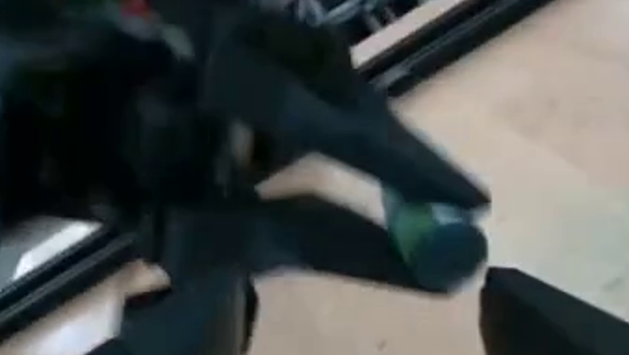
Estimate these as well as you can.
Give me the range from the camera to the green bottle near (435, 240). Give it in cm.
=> 14.1
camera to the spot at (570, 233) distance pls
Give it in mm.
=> 329
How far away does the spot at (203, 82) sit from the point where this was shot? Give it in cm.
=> 15.7
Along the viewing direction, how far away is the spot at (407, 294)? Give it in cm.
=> 35.5
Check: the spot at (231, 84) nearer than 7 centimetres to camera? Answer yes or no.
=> No.
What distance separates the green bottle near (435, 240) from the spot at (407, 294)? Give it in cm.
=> 22.2
